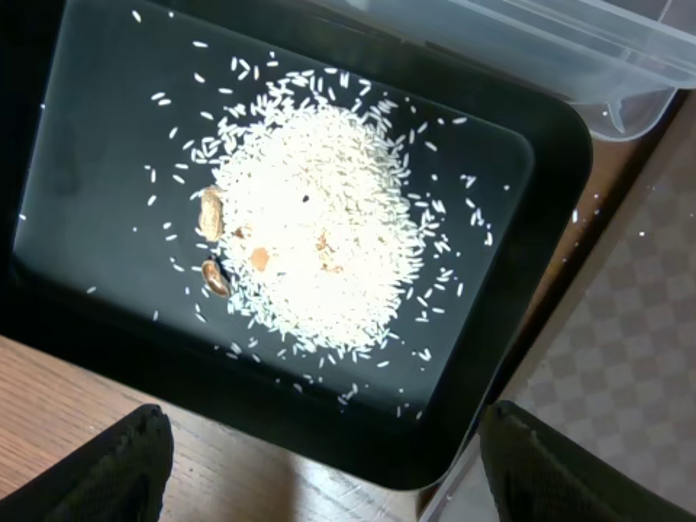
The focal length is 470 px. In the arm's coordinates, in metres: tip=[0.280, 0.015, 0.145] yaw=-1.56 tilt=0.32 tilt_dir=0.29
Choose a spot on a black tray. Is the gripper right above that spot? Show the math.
Black tray: at (16, 267)
Spot straight below the gripper: (345, 282)
Offset right in the picture ~ -0.190 m
Offset up in the picture ~ 0.002 m
Picture right, in the arm's axes = (cos(yaw), sin(yaw)) = (cos(-1.56), sin(-1.56)) = (0.011, -1.000)
Picture up, in the arm's axes = (-sin(yaw), cos(yaw)) = (1.000, 0.011)
Move = offset right * picture right + offset up * picture up = -0.190 * (0.011, -1.000) + 0.002 * (1.000, 0.011) = (0.000, 0.190) m
Goal = tip + move = (0.280, 0.015) + (0.000, 0.190) = (0.280, 0.205) m
Length of the move = sqrt(0.000**2 + 0.190**2) = 0.190 m
Lined up (within 0.02 m)? 0.190 >= 0.02, so no
